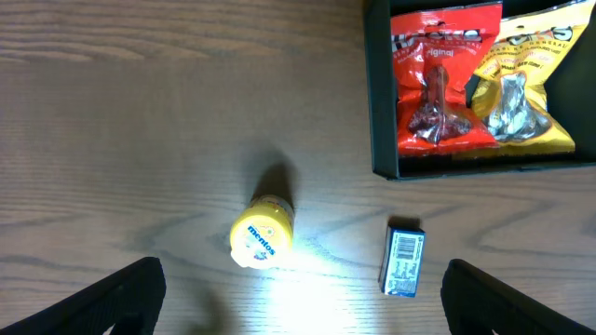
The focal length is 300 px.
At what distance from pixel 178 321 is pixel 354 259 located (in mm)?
229

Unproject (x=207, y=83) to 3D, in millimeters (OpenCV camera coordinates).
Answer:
(-106, -97, 345)

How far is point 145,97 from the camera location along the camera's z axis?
1.136 ft

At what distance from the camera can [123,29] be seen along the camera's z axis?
34.0 centimetres

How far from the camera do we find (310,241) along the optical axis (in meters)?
0.360

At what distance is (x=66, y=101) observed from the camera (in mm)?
347

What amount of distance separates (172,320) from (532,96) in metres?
0.483

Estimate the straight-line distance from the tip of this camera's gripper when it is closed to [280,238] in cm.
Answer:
17.3

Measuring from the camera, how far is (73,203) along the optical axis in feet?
1.171

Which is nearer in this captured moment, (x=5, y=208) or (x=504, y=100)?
(x=504, y=100)

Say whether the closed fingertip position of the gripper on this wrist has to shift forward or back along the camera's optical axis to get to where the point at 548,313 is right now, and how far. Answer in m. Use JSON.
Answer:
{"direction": "back", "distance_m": 0.035}

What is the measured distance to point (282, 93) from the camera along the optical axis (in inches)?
13.61

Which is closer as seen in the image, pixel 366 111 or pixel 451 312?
pixel 451 312

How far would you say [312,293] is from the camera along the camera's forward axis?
1.198 ft

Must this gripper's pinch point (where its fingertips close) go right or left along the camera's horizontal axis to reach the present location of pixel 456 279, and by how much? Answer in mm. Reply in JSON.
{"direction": "right", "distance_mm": 45}

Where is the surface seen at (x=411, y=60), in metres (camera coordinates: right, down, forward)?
(0.111, -0.108, 0.302)

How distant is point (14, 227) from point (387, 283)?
446 millimetres

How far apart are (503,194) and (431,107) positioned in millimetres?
150

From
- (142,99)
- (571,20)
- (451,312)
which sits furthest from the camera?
(142,99)

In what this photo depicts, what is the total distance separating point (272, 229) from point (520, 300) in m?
0.213

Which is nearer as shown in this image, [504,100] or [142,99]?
[504,100]

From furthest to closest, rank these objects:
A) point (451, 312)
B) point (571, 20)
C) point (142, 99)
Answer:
point (142, 99), point (571, 20), point (451, 312)

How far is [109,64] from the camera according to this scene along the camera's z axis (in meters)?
0.343

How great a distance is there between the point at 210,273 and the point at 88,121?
0.229 meters

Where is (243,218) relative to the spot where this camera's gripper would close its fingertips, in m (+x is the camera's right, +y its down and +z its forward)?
(-0.049, 0.011, 0.172)

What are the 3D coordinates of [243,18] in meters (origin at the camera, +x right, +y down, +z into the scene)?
(-0.064, -0.168, 0.339)

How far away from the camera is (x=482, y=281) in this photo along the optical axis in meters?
0.074
